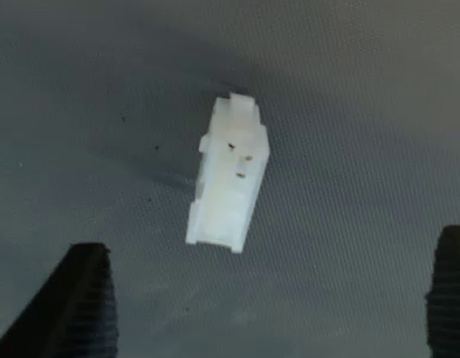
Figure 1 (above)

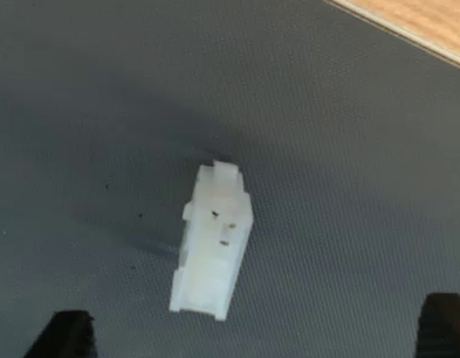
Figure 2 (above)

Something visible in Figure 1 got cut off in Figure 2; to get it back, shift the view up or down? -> Down
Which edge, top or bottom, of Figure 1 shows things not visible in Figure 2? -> Bottom
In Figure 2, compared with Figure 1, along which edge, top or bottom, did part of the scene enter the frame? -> Top
